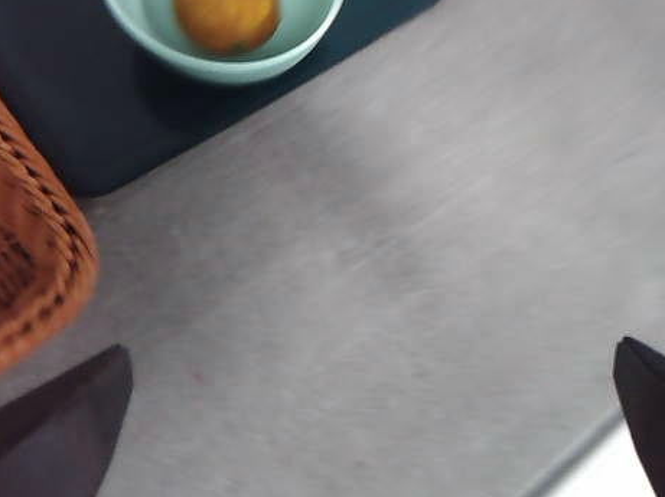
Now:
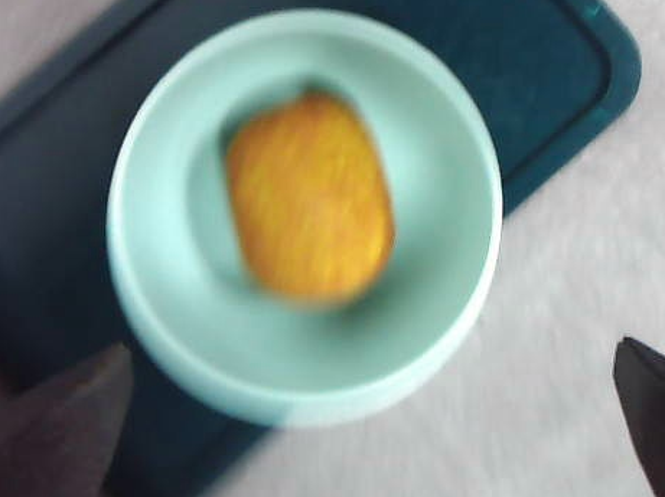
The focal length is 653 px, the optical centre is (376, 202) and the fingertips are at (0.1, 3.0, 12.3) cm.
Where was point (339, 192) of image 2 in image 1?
out of view
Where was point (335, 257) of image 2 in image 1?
[238, 3]
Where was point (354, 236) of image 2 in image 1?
out of view
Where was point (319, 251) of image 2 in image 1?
out of view
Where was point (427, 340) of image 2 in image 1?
[280, 50]
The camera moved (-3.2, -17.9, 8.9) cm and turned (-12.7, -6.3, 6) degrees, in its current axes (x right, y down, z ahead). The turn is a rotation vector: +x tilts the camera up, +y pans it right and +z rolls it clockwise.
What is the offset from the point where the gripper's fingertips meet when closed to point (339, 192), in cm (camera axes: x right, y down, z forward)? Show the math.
In image 1: out of view, so can't triangulate
Depth by eye ≈ 21.7 cm
Right of the camera = (x - centre x) * depth / focal length = (339 - 376) * 21.7 / 653 = -1.2 cm
Down from the camera = (y - centre y) * depth / focal length = (192 - 202) * 21.7 / 653 = -0.3 cm
Offset = (right, down, depth) - fingertips = (-1.2, -0.3, 21.7) - (0.1, 3.0, 12.3) = (-1.3, -3.3, 9.4) cm
If I closed now, would that point be between the fingertips? no
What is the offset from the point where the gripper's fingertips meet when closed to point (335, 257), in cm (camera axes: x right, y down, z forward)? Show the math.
In image 1: (238, 3)
Lens distortion: small
Corrected for the turn = (238, 3) rotated by (12.7, 6.3, -6) degrees = (273, -150)
Parallax in y = -150 - 257 = -407 px
Pixels from centre = -150 - 202 = -352 px
Depth = (focal length * move down - pixels from centre * move ahead) / parallax = (653 * (-17.9) - (-352) * 8.9) / (-407) = (-11688.7 - (-3132.8)) / (-407) = -8555.9 / (-407) = 21.0 cm
Right of the camera = (x - centre x) * depth / focal length = (335 - 376) * 21.0 / 653 = -1.3 cm
Down from the camera = (y - centre y) * depth / focal length = (257 - 202) * 21.0 / 653 = 1.8 cm
Offset = (right, down, depth) - fingertips = (-1.3, 1.8, 21.0) - (0.1, 3.0, 12.3) = (-1.4, -1.2, 8.7) cm
If I closed now, would that point be between the fingertips? no
